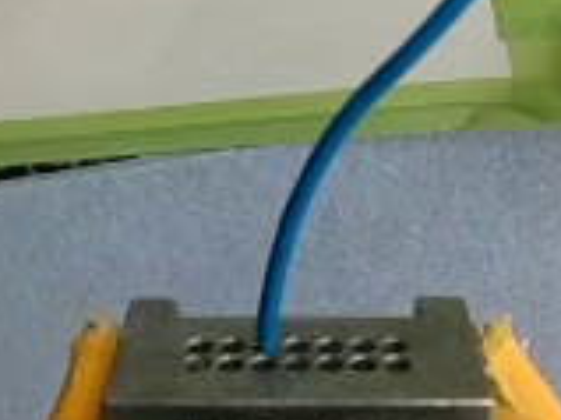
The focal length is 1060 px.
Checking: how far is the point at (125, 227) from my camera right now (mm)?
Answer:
454 mm
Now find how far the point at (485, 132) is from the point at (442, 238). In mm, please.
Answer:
53 mm
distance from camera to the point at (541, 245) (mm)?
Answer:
434 mm
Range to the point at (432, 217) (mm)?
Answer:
433 mm
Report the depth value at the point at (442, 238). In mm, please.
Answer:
438 mm
